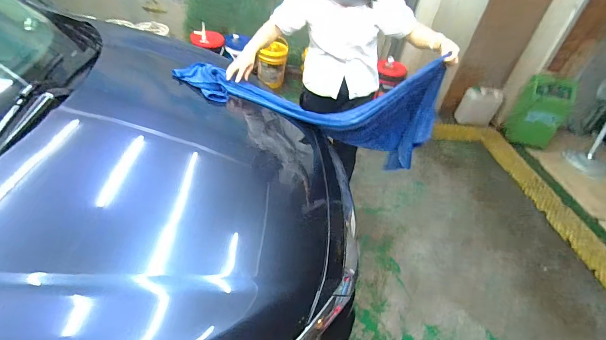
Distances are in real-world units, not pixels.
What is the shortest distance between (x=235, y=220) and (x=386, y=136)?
1037 mm

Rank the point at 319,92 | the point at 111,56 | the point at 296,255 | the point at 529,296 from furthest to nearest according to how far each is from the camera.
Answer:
the point at 111,56
the point at 529,296
the point at 319,92
the point at 296,255

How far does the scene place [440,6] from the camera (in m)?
2.519

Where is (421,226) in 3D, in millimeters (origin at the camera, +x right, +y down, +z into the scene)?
(749, 360, 2096)

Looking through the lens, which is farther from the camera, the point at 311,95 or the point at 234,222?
the point at 234,222

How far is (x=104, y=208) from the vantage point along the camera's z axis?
2072 millimetres

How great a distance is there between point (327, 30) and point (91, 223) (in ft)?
5.856

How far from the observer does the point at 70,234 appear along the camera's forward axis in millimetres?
1952

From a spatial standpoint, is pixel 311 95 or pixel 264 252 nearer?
pixel 264 252

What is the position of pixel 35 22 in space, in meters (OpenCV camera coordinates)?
(-0.987, -0.543, 1.221)

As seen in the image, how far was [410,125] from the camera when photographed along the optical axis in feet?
4.876

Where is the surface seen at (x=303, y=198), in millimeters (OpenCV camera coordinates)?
(1, 118, 1379)

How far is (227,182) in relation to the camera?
2.090 m

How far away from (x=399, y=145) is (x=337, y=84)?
0.406 metres

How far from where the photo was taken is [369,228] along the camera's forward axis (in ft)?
6.049

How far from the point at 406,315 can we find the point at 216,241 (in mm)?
1222

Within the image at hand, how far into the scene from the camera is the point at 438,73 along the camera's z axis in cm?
135.0

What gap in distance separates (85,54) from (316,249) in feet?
3.765

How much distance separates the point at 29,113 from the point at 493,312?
2118 mm

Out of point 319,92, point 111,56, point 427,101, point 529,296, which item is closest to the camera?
point 427,101

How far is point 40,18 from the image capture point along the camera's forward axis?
1.226 metres

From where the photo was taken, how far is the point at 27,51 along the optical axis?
1.195 meters

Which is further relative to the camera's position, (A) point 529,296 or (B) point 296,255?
(A) point 529,296
